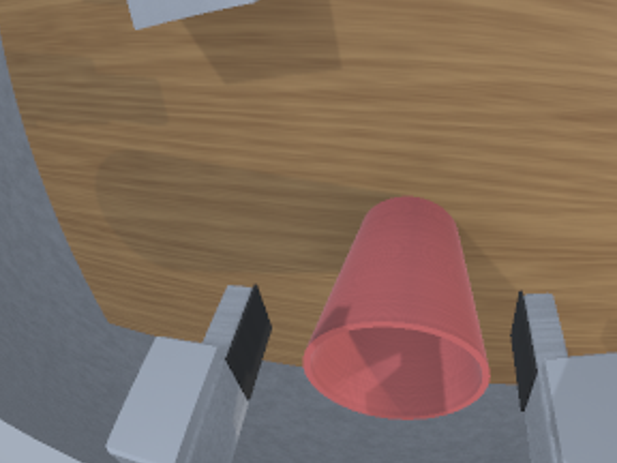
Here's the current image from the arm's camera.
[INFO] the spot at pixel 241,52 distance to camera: 20.1 cm
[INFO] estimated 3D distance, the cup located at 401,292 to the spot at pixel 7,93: 147.0 cm
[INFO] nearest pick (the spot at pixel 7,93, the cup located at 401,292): the cup located at 401,292
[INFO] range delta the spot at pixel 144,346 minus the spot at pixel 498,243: 161.2 cm
